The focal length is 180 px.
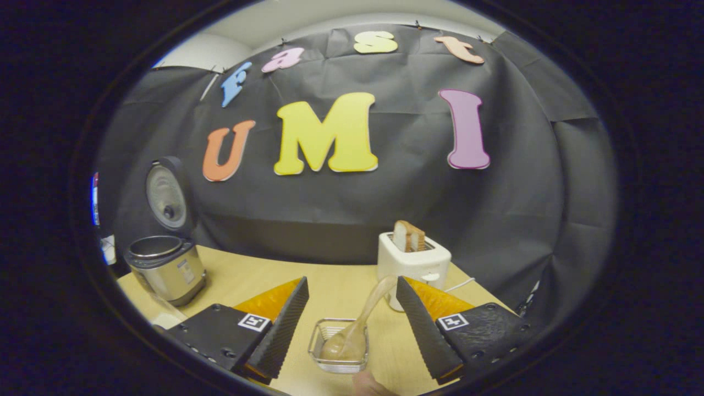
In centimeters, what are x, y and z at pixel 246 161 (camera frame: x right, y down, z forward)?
(-40.6, -23.7, 60.9)

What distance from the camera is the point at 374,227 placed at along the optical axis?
550 millimetres

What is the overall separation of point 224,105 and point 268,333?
3.685 feet

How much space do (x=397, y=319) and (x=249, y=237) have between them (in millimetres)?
613

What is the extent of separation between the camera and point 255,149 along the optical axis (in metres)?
0.60

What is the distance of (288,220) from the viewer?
59.0 cm

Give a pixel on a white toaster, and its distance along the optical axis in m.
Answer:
[412, 264], 0.301 m

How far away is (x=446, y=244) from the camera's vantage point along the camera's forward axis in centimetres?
54.6

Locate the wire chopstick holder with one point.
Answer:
(338,341)

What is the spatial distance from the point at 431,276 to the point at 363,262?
314 millimetres

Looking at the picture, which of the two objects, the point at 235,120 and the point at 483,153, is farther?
the point at 235,120

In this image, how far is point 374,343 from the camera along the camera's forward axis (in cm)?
23.9

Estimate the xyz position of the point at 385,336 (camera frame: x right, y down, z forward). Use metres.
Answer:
(0.067, 0.255, 0.254)

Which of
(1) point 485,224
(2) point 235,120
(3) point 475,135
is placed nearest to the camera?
(3) point 475,135

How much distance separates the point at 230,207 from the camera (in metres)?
0.63

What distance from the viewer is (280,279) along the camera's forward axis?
1.607 feet

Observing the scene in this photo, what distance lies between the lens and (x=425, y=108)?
0.45 m

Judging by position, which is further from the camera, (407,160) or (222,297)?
(407,160)

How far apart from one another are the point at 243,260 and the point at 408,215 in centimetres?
62.6
